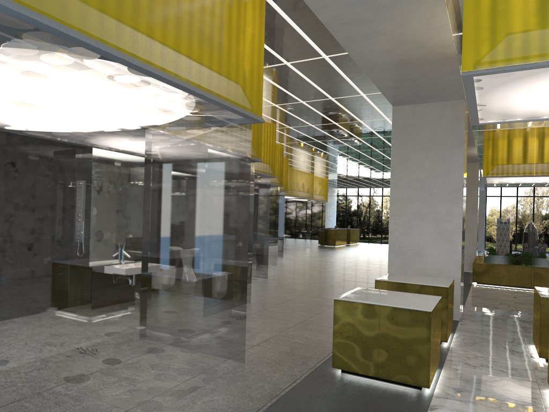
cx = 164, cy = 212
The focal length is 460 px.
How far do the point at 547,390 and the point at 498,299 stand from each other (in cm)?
935

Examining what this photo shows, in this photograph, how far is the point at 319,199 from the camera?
38.4 m

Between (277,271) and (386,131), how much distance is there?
7.19 m

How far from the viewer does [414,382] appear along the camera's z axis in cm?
628

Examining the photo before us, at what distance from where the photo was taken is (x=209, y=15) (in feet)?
19.5

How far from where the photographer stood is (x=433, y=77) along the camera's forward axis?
31.2 feet

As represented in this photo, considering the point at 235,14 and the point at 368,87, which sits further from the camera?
the point at 368,87

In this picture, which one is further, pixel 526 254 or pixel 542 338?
pixel 526 254

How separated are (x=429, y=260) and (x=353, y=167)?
20760 millimetres

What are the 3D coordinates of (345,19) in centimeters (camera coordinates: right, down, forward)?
(275, -292, 689)

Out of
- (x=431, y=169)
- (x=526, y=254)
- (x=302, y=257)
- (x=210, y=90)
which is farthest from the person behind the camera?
(x=302, y=257)

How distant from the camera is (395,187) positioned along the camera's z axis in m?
11.9

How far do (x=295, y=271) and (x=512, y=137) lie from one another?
9440 mm

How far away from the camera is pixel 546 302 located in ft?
25.5

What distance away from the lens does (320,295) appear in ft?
45.9

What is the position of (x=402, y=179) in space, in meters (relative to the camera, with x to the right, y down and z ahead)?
(6.20, -0.85, 11.84)

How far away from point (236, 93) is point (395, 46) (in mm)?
3453

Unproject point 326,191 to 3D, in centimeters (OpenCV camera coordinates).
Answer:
(1427, -189, 3992)

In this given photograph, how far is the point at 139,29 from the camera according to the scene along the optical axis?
4780mm

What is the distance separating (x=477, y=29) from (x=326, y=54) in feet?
15.1

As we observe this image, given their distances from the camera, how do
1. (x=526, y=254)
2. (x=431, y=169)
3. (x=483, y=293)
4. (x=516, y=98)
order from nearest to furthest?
(x=516, y=98) < (x=431, y=169) < (x=483, y=293) < (x=526, y=254)

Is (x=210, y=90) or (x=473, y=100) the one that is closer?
(x=210, y=90)

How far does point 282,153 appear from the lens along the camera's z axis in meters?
22.2
